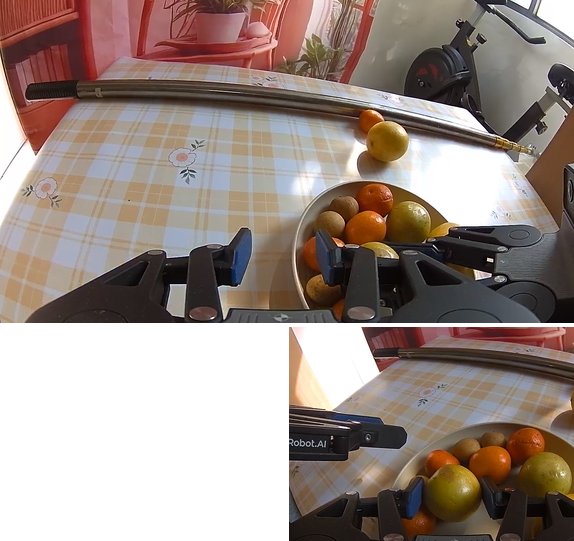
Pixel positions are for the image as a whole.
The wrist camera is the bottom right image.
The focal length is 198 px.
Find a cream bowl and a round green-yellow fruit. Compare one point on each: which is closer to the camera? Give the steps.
Cream bowl: pixel (414, 463), depth ≈ 20.1 cm
Round green-yellow fruit: pixel (453, 491), depth ≈ 11.9 cm
Comparison: 11.9 < 20.1
Closer to the camera: round green-yellow fruit
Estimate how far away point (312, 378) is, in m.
0.87
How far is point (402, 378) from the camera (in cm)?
40.7
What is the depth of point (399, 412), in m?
0.32
